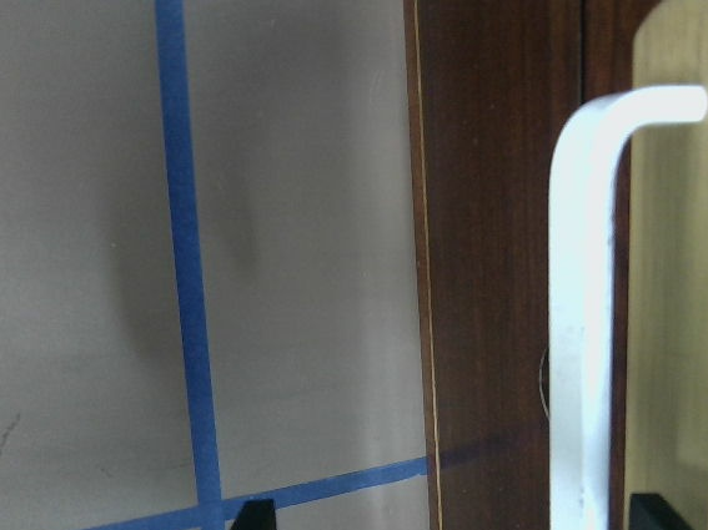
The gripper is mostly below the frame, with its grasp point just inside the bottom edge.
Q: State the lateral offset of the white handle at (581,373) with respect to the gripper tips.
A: Right: 1.0 in.
